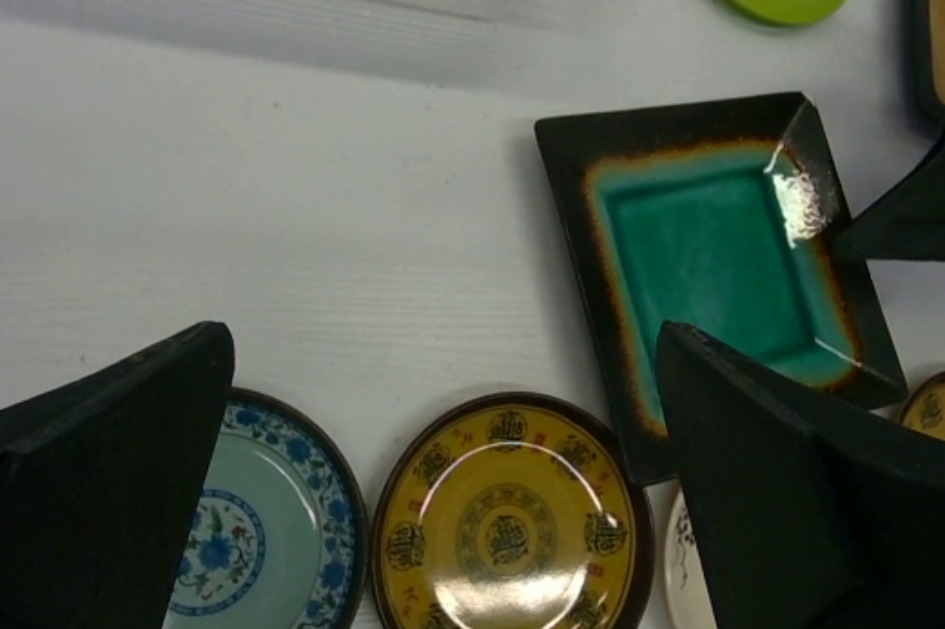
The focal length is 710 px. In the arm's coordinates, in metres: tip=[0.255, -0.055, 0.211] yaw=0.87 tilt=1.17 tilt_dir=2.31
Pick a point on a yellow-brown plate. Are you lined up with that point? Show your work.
Yellow-brown plate: pixel (510, 542)
Going straight down, the gripper lands at: (328, 404)
Error right in the picture: about 0.094 m
Error up in the picture: about -0.067 m
Picture right, in the arm's axes = (cos(yaw), sin(yaw)) = (cos(0.87), sin(0.87)) = (0.645, 0.764)
Picture up, in the arm's axes = (-sin(yaw), cos(yaw)) = (-0.764, 0.645)
Move = error right * picture right + error up * picture up = 0.094 * (0.645, 0.764) + (-0.067) * (-0.764, 0.645) = (0.112, 0.029) m
New position = tip + move = (0.255, -0.055) + (0.112, 0.029) = (0.367, -0.026) m
Length of the move = sqrt(0.112^2 + 0.029^2) = 0.116 m
Lined up (within 0.02 m)? 0.116 >= 0.02, so no
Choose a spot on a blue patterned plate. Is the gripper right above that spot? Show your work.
Blue patterned plate: pixel (231, 559)
Going straight down, the gripper lands at: (328, 404)
Error right in the picture: about -0.041 m
Error up in the picture: about -0.070 m
Picture right, in the arm's axes = (cos(yaw), sin(yaw)) = (cos(0.87), sin(0.87)) = (0.645, 0.764)
Picture up, in the arm's axes = (-sin(yaw), cos(yaw)) = (-0.764, 0.645)
Move = error right * picture right + error up * picture up = -0.041 * (0.645, 0.764) + (-0.070) * (-0.764, 0.645) = (0.027, -0.076) m
New position = tip + move = (0.255, -0.055) + (0.027, -0.076) = (0.282, -0.131) m
Length of the move = sqrt(0.027^2 + (-0.076)^2) = 0.081 m
Lined up (within 0.02 m)? 0.081 >= 0.02, so no
